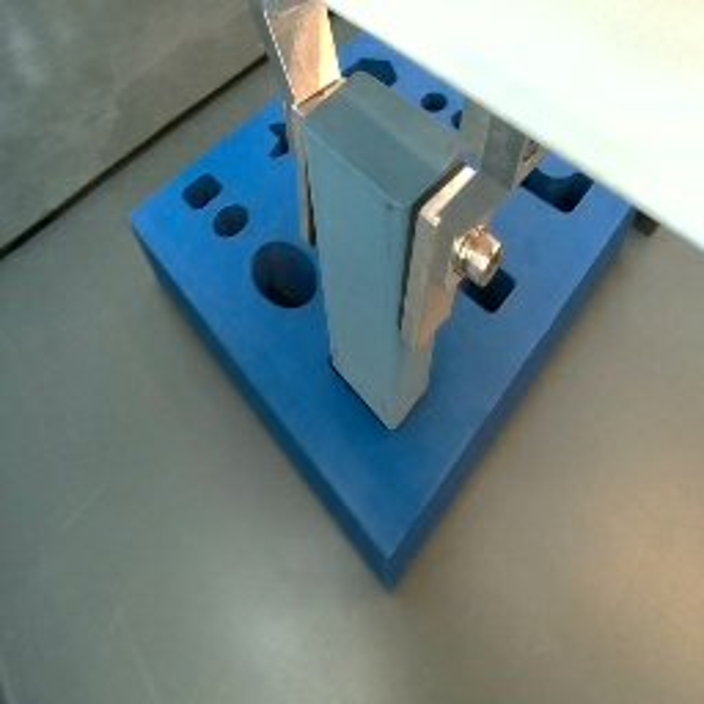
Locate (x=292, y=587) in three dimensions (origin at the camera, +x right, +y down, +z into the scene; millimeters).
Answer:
(-25, 85, 211)

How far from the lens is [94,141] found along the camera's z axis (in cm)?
36.5

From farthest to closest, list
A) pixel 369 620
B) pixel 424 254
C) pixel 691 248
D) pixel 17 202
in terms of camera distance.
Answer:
pixel 17 202
pixel 691 248
pixel 369 620
pixel 424 254

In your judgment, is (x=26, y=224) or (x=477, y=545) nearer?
(x=477, y=545)

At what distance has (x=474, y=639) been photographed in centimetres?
19.3

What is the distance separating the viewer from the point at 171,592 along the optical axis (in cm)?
21.5

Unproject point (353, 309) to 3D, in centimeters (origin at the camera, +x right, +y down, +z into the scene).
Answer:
(0.4, -1.3, 16.2)

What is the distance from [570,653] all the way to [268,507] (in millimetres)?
151

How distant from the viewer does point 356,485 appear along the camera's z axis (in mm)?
180

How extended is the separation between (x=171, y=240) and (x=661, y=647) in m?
0.291

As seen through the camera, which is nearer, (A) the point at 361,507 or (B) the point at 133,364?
(A) the point at 361,507

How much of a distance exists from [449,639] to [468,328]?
0.355 feet

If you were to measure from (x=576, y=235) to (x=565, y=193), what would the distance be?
3.8 cm

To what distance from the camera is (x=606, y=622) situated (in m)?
0.191

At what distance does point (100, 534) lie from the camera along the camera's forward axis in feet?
0.761

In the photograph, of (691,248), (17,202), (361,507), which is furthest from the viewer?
(17,202)

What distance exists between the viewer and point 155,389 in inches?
10.68

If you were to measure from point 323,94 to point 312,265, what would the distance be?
0.107 metres

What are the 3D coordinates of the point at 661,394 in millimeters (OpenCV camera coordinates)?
(176, 16, 236)

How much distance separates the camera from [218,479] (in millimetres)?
240

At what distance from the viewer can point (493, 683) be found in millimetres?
185

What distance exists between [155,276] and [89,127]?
0.137 m

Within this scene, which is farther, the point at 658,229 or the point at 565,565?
the point at 658,229
